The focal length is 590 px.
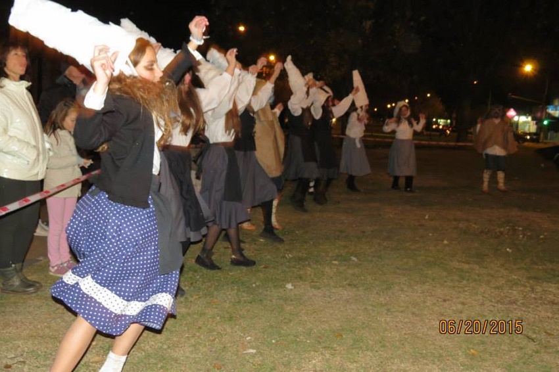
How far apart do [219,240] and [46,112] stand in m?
2.57

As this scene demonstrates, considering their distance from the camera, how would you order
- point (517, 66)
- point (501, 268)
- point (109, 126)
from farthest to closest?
point (517, 66)
point (501, 268)
point (109, 126)

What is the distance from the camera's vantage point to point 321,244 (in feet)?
24.2

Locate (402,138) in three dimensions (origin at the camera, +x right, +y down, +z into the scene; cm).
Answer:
(268, -103, 1288)

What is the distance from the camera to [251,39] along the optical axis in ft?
91.1

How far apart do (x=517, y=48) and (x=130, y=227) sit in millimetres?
37911

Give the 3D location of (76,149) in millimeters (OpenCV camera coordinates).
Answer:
(-1986, -357, 5809)

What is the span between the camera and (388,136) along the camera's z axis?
50719mm

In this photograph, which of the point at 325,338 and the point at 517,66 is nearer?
the point at 325,338

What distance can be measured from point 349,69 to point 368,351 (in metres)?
25.1

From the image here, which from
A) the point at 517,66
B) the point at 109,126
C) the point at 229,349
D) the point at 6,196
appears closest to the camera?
the point at 109,126

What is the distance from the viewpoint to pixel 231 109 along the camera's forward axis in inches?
225

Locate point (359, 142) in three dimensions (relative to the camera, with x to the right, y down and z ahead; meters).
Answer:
(1.70, -0.93, 12.61)

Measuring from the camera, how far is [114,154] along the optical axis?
3.09 meters

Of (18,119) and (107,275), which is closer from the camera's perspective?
(107,275)

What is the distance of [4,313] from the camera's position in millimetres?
4625

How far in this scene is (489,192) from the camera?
12992mm

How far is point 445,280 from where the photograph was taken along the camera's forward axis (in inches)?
234

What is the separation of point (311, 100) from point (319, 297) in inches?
177

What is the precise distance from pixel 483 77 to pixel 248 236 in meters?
34.5

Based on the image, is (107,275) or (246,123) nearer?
(107,275)

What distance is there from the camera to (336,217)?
930 centimetres

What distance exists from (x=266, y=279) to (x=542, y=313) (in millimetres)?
2504
